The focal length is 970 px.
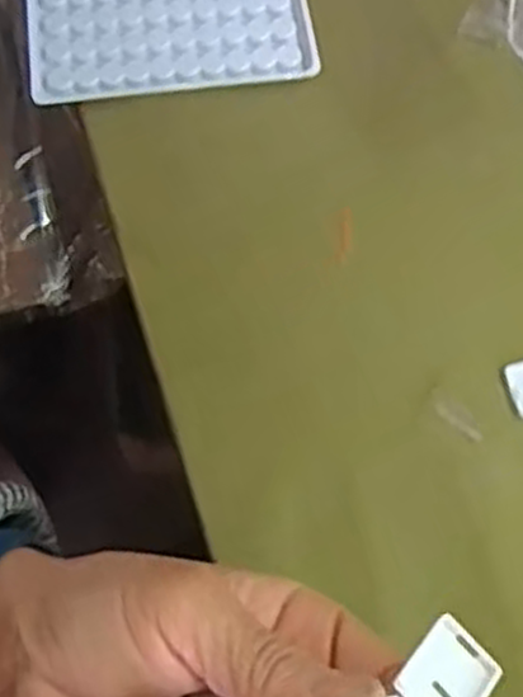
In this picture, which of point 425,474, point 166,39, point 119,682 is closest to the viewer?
point 119,682

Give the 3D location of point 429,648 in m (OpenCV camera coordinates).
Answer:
(0.041, 0.074, 0.260)

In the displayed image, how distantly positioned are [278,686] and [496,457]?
0.532ft

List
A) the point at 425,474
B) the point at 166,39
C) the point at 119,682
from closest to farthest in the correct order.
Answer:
the point at 119,682 → the point at 425,474 → the point at 166,39

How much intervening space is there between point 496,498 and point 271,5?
238 millimetres

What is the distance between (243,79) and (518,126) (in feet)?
0.399

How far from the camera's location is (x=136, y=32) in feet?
1.422

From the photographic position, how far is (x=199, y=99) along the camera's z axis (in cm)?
42.3

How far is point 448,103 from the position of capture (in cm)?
42.8

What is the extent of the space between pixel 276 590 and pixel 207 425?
0.319 ft

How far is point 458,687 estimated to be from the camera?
259mm

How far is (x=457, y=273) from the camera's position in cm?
40.6

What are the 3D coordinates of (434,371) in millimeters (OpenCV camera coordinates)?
(67, 8, 393)

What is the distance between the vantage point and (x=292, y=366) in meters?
0.392

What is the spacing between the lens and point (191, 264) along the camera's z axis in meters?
0.402

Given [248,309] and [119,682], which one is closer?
[119,682]

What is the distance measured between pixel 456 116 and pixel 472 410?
0.429 feet

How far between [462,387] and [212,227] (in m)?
0.119

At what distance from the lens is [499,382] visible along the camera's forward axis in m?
0.393

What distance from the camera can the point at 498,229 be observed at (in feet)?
1.352

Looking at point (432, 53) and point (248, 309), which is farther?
point (432, 53)

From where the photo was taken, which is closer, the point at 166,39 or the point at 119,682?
the point at 119,682

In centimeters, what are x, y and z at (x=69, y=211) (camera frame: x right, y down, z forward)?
(-9.2, -6.5, 45.1)
